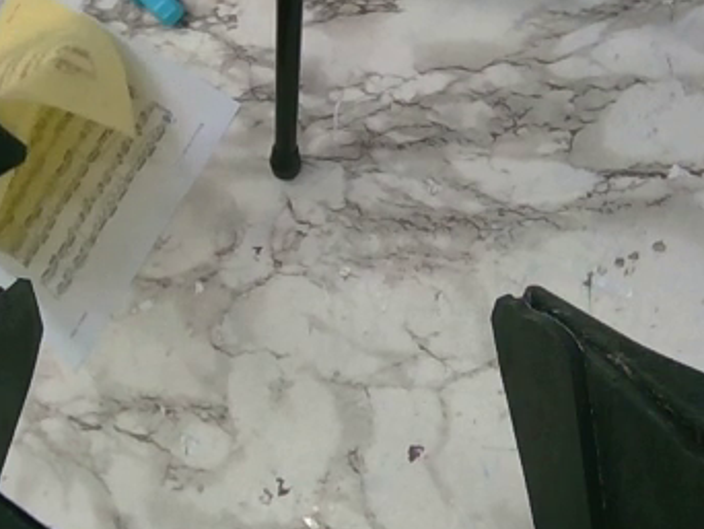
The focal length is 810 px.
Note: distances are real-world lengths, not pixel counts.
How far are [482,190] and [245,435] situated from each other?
0.190 metres

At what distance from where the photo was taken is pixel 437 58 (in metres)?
0.464

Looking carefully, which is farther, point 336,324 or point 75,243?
point 75,243

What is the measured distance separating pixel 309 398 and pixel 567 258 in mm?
157

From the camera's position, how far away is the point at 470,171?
0.439 metres

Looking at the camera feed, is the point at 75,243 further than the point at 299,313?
Yes

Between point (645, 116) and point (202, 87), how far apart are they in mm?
286

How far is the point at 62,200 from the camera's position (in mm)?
575

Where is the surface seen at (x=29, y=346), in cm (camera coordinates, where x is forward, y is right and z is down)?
(14.4, -5.8, 1.5)

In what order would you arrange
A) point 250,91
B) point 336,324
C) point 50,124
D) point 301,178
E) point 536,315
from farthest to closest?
point 50,124 > point 250,91 > point 301,178 > point 336,324 > point 536,315

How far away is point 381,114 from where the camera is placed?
0.472 m

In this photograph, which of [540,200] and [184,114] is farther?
[184,114]

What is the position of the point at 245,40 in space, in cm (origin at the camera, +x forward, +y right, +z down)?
(53.2, -7.2, -15.2)

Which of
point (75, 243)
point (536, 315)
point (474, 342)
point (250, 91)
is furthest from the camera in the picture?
point (75, 243)

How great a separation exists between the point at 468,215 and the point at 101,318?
0.840 ft

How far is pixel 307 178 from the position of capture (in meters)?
0.485

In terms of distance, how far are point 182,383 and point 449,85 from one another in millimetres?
238

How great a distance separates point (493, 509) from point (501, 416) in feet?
0.141

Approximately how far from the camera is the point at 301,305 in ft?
1.531

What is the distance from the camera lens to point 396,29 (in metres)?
0.481

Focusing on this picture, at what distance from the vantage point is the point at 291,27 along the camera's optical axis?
379 millimetres

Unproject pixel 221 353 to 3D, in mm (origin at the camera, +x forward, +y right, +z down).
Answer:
(484, -78, 52)

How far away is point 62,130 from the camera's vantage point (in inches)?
23.35
